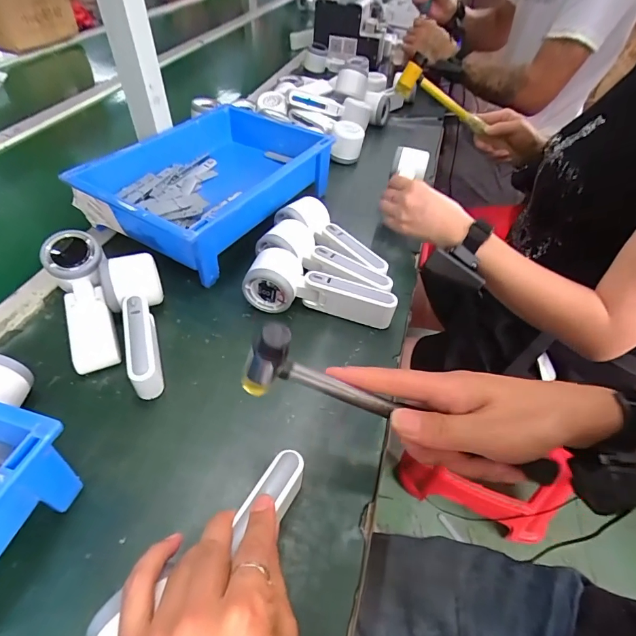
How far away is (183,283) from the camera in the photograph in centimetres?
48.9

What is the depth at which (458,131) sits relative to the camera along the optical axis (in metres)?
1.078

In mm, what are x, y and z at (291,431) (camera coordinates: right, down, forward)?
(-25, 104, 368)

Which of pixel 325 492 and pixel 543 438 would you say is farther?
pixel 325 492

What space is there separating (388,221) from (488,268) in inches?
5.73

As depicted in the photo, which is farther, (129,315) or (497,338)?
(497,338)

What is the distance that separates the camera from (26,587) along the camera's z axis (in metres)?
0.277

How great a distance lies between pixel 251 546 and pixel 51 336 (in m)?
0.329

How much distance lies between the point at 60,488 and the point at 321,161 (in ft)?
1.669

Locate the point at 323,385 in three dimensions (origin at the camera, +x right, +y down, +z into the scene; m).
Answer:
(0.004, 0.047, 0.278)

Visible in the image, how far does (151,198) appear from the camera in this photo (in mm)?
542

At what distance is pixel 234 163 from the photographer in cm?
72.5

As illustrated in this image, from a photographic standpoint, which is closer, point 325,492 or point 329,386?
point 329,386

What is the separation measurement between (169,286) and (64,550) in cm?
27.9

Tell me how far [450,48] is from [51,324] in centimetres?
129.3

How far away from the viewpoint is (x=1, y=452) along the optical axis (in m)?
0.300

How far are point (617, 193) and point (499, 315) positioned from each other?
0.224 metres

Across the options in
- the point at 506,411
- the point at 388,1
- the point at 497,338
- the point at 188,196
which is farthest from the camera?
the point at 388,1

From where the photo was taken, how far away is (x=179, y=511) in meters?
0.314

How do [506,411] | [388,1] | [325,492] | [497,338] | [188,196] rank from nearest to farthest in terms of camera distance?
[506,411] → [325,492] → [188,196] → [497,338] → [388,1]

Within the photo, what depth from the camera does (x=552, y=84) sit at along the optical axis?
83.0 cm

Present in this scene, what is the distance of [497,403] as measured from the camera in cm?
25.5

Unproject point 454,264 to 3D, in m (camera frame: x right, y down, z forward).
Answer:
(0.159, -0.062, 0.468)
